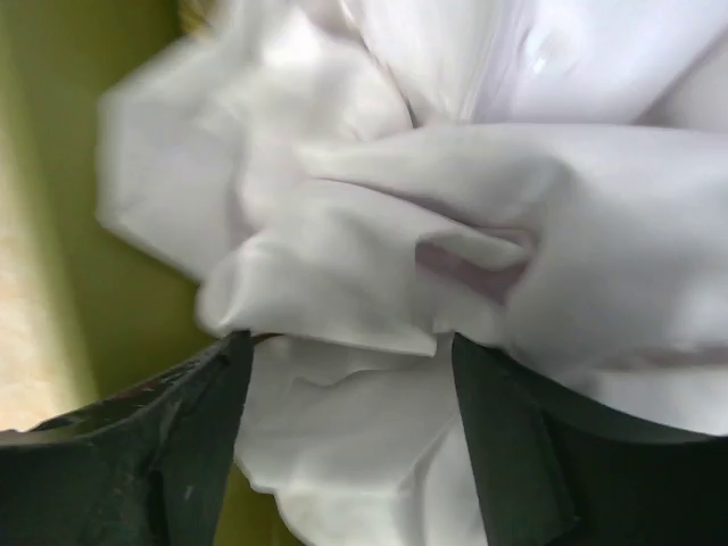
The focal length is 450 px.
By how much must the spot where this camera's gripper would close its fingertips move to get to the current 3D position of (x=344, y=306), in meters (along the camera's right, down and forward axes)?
(-0.002, -0.012, -0.022)

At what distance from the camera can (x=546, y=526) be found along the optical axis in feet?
0.244

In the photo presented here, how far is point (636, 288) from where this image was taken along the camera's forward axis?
0.299ft

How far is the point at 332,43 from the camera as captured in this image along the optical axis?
0.386 feet

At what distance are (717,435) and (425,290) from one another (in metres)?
0.073

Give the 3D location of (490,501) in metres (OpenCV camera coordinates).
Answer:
(0.030, 0.052, 0.103)

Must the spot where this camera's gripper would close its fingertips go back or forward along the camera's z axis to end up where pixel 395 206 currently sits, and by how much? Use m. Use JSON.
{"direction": "back", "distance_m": 0.037}

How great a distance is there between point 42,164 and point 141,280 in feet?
0.128

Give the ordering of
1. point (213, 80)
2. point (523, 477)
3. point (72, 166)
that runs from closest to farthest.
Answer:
1. point (523, 477)
2. point (72, 166)
3. point (213, 80)

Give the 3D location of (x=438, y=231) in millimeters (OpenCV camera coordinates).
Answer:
(18, -11, 108)

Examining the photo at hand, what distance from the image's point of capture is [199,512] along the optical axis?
95 mm

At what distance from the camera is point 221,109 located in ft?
0.437

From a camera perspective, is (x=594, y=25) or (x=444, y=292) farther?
(x=444, y=292)

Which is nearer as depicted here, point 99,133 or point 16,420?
point 99,133

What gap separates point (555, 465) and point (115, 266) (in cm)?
11.5

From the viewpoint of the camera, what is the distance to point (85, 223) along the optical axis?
0.112 meters

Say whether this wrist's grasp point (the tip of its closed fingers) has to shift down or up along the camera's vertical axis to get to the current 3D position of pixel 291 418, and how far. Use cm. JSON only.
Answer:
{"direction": "down", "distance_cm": 2.7}

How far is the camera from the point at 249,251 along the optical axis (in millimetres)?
128

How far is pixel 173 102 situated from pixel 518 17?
0.311ft

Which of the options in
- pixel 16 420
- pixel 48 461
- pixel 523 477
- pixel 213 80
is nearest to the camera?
pixel 48 461

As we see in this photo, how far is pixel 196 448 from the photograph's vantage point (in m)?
0.094

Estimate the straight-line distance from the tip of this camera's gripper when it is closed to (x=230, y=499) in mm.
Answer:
69

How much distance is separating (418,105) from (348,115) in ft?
0.064

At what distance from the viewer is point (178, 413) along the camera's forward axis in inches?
3.31

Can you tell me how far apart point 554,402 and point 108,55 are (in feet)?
0.456

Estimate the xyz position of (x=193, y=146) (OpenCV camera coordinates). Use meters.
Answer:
(-0.051, -0.039, 0.134)

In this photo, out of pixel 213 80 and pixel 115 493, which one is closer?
pixel 115 493
